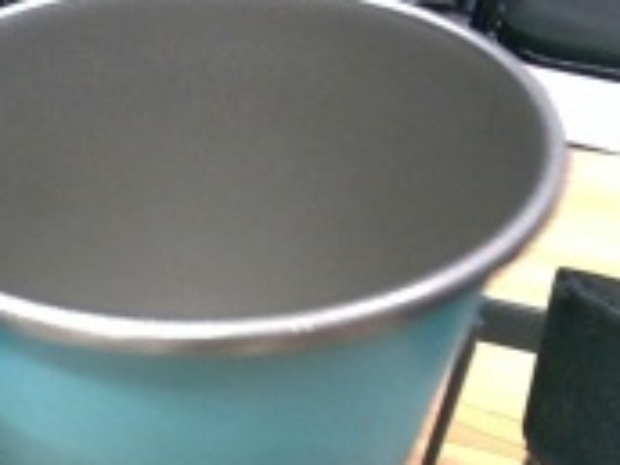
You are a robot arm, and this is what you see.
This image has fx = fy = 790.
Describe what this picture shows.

A close-up of a teal container with a shiny silver rim and a plain grey interior, with dark objects and a light wood-like surface behind it.

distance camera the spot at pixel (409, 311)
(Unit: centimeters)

7.4

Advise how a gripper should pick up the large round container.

Pinch its wall at the rim, with one finger inside and one outside, and lift it gently.

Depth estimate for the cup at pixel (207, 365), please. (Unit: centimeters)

7.1

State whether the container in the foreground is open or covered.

It is open, with no lid on it.

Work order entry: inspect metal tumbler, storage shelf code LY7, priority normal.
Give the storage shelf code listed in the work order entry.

LY7

